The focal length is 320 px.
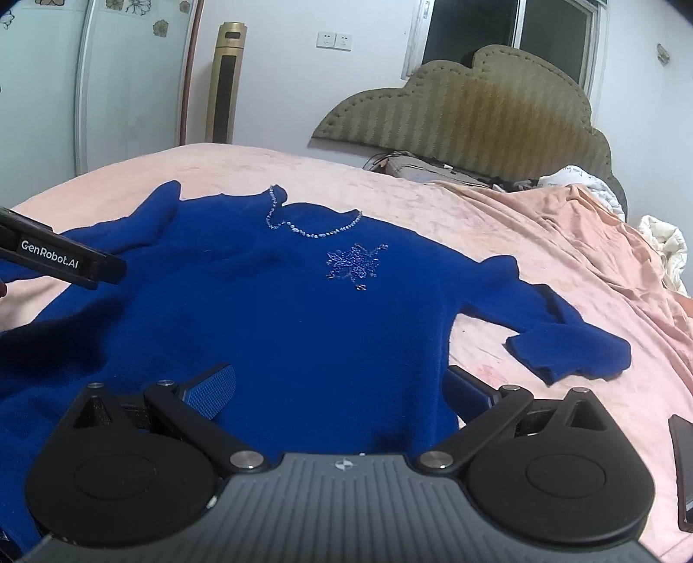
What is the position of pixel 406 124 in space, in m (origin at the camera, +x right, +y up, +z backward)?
(0.321, 0.846, -1.469)

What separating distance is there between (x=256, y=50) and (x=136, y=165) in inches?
46.24

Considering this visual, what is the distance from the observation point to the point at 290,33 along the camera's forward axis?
4.152 feet

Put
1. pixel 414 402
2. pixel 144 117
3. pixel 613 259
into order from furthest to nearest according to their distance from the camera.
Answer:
pixel 144 117, pixel 613 259, pixel 414 402

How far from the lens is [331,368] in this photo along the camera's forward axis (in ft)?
0.778

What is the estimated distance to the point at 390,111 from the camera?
4.727 ft

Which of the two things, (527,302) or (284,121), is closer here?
(527,302)

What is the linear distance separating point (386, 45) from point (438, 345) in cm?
166.1

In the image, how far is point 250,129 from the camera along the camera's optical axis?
1.551 meters

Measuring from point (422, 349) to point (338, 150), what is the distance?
5.081ft

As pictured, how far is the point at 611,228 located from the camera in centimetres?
63.6

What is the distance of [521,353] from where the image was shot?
282mm

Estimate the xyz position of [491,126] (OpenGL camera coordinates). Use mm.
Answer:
(784, 872, -1422)

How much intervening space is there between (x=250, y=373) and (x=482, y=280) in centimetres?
29.5

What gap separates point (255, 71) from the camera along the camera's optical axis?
1.378 metres

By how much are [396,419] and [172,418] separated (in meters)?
0.170

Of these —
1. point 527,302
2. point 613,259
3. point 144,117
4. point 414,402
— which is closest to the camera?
point 414,402

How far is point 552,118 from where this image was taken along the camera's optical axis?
134.3 cm

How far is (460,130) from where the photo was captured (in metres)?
1.455

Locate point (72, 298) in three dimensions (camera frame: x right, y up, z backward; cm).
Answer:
(-25.0, -0.7, -21.9)

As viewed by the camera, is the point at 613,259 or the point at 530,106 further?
the point at 530,106

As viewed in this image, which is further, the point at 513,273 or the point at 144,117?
the point at 144,117

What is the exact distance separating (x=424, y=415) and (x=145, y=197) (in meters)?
0.537
